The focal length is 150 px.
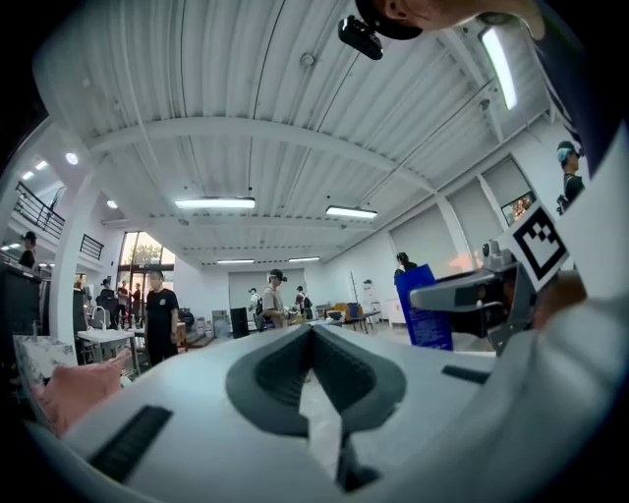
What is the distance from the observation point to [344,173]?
217.2 centimetres

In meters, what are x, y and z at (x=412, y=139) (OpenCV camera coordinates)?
(1.401, -1.591, 1.584)

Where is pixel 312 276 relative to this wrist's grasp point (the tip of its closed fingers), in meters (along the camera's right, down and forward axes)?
(-0.079, 0.862, 5.177)

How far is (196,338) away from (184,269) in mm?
2452

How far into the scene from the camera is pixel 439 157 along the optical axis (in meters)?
1.856

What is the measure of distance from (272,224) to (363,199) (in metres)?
1.897

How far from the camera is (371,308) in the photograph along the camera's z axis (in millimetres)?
4209

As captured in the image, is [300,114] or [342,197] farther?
[342,197]

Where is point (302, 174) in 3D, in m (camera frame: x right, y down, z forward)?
(-0.177, -1.162, 2.080)

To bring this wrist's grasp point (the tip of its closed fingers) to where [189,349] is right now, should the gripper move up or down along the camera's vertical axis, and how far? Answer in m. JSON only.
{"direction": "down", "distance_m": 2.497}

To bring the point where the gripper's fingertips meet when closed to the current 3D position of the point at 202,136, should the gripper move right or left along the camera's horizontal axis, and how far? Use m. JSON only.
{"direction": "left", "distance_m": 1.246}

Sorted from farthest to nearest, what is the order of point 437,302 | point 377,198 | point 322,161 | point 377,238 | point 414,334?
point 377,238
point 377,198
point 322,161
point 414,334
point 437,302

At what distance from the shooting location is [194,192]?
74.19 inches

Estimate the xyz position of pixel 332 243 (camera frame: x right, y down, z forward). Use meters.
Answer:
(0.673, -0.294, 5.287)

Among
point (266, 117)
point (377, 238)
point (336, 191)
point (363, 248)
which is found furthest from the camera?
point (363, 248)

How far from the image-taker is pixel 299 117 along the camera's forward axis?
126.4 centimetres

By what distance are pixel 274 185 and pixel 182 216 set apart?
1.956 meters

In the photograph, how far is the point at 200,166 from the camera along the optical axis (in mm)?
1525

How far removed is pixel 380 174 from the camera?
225.7cm

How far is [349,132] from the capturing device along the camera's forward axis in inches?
58.86

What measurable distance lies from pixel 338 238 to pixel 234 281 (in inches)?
152.37

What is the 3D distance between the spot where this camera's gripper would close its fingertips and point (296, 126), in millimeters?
1926

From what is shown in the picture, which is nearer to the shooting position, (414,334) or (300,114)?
(414,334)

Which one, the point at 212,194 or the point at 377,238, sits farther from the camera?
the point at 377,238

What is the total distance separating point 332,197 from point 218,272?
469.4 centimetres

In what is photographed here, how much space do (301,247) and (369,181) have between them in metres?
3.301

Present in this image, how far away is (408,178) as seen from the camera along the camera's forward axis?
7.036 feet
